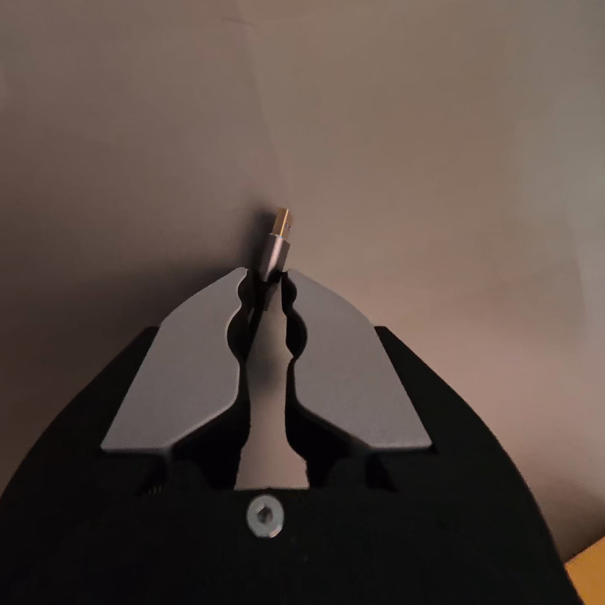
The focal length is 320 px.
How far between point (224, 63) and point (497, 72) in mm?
155

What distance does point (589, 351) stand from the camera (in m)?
0.232

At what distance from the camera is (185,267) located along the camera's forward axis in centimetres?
13.5

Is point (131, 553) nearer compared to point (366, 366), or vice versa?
point (131, 553)

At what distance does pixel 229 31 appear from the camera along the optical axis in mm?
134

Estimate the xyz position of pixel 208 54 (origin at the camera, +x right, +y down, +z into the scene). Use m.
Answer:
(-0.042, -0.108, 0.132)

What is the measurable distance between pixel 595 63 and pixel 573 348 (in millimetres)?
179

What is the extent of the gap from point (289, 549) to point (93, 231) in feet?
0.416

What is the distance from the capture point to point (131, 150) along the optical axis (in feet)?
0.404

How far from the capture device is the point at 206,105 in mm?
133

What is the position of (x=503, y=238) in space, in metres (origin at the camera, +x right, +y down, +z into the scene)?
(0.114, -0.038, 0.199)

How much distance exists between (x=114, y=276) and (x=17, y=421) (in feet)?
0.216

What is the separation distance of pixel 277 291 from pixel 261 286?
1.4 cm

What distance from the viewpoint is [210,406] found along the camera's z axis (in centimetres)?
7.1

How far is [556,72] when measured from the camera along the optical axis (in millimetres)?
206

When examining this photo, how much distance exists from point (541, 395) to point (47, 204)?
0.923 ft

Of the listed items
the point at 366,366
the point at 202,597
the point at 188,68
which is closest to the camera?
the point at 202,597

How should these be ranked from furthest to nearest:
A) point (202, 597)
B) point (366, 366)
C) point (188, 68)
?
1. point (188, 68)
2. point (366, 366)
3. point (202, 597)

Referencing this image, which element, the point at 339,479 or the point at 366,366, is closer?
the point at 339,479

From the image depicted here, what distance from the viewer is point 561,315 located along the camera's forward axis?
22.1 centimetres

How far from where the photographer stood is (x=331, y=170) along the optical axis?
157 millimetres

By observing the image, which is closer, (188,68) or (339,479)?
(339,479)

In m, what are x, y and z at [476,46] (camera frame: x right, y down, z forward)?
(0.094, -0.142, 0.183)
